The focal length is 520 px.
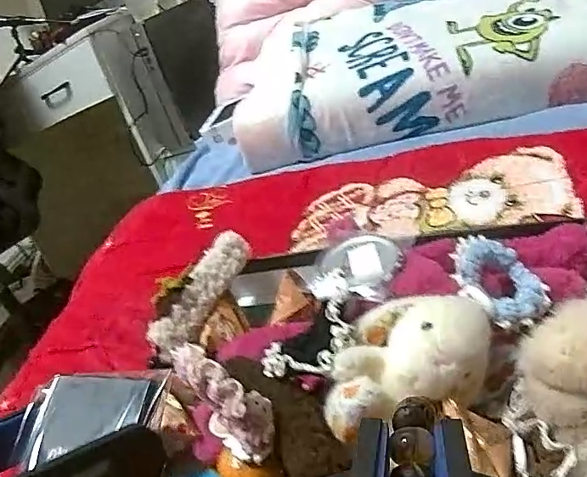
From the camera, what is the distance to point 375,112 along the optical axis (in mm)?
652

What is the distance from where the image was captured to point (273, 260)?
44.0 centimetres

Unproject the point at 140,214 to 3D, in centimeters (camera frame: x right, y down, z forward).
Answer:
(-21.8, -3.7, 72.2)

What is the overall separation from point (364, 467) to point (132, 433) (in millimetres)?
81

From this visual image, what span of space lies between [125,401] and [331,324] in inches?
5.48

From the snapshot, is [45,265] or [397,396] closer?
[397,396]

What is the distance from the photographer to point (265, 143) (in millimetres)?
698

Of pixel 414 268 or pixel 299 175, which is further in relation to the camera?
pixel 299 175

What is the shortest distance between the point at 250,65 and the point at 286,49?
28.6cm

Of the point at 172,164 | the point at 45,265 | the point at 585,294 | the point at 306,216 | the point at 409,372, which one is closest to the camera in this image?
the point at 409,372

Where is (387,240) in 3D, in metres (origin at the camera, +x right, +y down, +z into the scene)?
(0.062, 0.001, 0.344)

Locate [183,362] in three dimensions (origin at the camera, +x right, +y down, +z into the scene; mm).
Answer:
(-58, 62, 262)

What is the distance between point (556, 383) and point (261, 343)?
0.650 ft

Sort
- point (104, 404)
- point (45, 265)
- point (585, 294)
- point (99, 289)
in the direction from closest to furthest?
1. point (104, 404)
2. point (585, 294)
3. point (99, 289)
4. point (45, 265)

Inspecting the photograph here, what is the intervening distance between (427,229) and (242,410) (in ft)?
0.92

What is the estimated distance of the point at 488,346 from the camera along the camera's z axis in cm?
25.2

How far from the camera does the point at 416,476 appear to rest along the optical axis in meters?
0.11

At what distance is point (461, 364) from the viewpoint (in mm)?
241

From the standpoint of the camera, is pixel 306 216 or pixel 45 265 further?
pixel 45 265

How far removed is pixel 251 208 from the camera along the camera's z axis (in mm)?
615

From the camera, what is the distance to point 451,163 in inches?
21.33

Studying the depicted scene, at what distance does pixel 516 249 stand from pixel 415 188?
0.636ft

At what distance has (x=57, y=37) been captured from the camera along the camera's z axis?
4.290 ft
